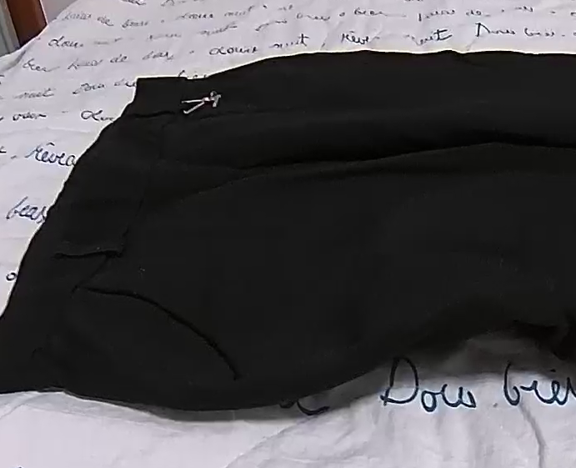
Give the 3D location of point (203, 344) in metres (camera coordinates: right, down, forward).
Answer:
(-0.033, 0.042, 0.239)

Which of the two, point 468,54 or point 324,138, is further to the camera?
point 468,54

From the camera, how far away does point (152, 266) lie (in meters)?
0.29

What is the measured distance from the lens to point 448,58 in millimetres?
441

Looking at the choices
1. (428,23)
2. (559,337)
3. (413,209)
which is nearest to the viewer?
(559,337)

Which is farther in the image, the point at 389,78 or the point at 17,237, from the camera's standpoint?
the point at 389,78

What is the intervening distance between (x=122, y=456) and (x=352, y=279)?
11.4cm

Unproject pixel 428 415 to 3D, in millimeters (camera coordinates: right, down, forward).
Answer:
(47, 60, 200)

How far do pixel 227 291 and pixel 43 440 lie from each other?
0.10 meters

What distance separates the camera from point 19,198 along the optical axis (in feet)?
1.25

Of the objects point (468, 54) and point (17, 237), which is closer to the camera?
point (17, 237)

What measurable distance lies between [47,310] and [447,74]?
29.3 cm

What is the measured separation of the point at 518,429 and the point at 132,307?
16.6 cm

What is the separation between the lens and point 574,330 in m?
0.20

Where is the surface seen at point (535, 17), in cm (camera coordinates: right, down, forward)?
(22.4, -21.1, 53.0)

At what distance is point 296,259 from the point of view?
0.27 metres

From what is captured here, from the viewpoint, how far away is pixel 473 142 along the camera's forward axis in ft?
1.07

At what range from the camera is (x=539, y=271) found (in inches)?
8.99

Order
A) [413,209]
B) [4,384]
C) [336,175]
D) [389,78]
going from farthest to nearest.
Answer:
[389,78], [336,175], [413,209], [4,384]

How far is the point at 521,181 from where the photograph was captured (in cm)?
28.4

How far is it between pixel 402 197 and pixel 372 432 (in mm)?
134

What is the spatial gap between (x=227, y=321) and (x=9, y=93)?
0.43m

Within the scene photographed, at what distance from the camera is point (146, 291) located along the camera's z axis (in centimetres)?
27.2
